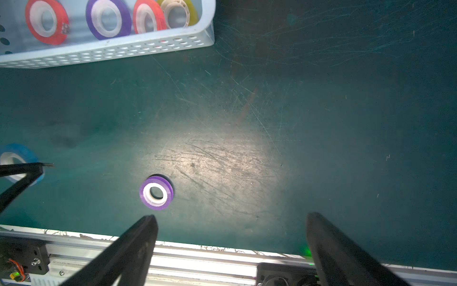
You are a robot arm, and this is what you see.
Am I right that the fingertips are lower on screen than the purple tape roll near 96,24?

Yes.

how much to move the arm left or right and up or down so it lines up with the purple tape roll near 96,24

Left 17.5 cm; up 11.8 cm.

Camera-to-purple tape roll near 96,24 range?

~20.9 cm.

